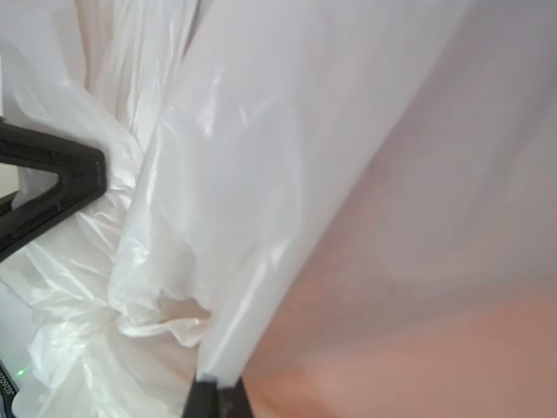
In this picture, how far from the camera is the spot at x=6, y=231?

8.9 cm

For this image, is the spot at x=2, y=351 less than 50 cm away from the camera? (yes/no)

Yes

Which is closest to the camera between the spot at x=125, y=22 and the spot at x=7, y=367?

The spot at x=125, y=22

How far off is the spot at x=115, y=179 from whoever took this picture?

10.5 cm

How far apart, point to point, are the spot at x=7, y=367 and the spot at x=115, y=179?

35.5 cm

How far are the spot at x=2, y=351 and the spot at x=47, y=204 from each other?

34.7 cm

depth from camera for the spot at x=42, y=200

9.4 cm

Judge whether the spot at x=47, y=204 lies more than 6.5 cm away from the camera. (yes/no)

Yes

